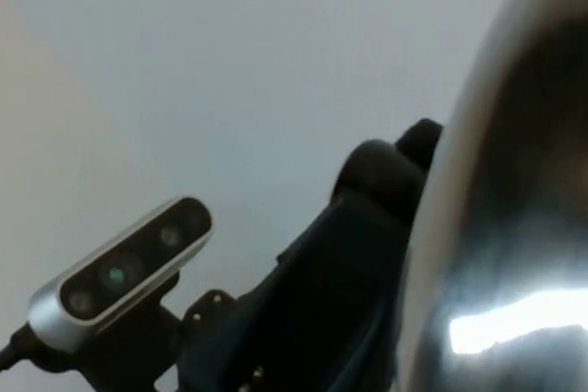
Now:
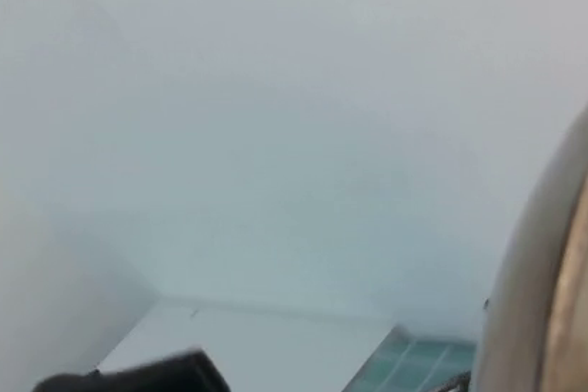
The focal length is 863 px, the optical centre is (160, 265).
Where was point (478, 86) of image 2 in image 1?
out of view
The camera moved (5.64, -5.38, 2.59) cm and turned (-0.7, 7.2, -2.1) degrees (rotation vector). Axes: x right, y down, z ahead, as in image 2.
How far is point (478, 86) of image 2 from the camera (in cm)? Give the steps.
In image 1: out of view, so can't triangulate
Depth ≈ 57.6 cm
